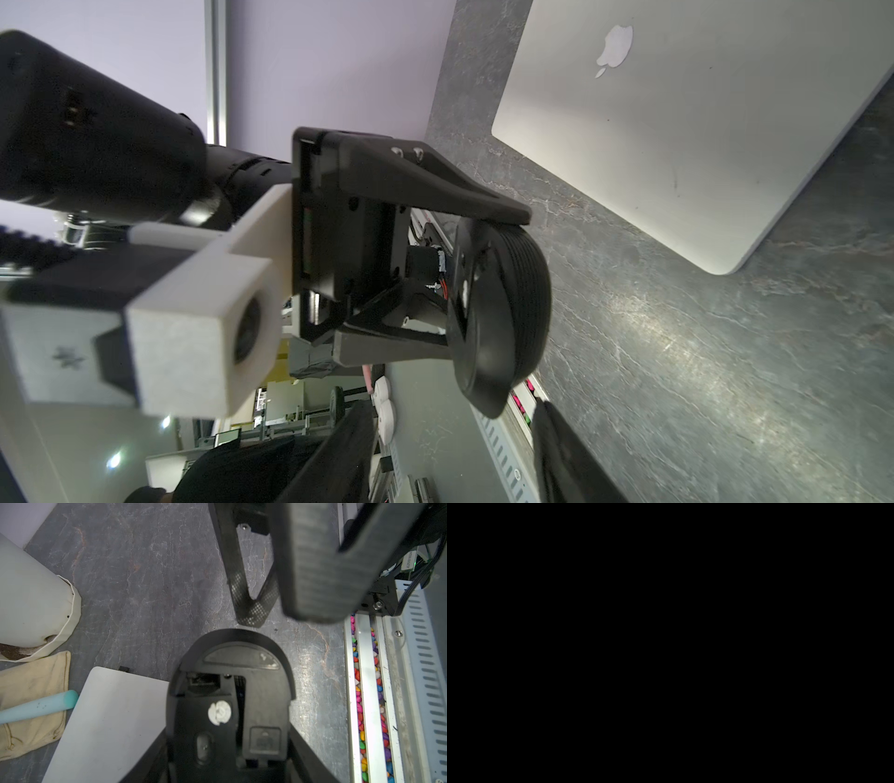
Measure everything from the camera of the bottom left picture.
Identify the one closer to the camera: the surface at x=407, y=645 or the wireless mouse at pixel x=229, y=697.
the wireless mouse at pixel x=229, y=697
Identify the one closer to the camera: the surface at x=149, y=578 or the surface at x=117, y=759.
the surface at x=117, y=759
Find the depth of the surface at x=186, y=602.
about 0.291m
From the camera's point of view, is the surface at x=92, y=748 more than 0.1m away? (Y/N)
Y
More than 0.46m between the camera and the surface at x=365, y=665? (Y/N)
N
Distance of the wireless mouse at pixel x=229, y=697 relative to the surface at x=92, y=748?
about 0.264m
What is the distance between the camera and the surface at x=172, y=656?
about 0.260m
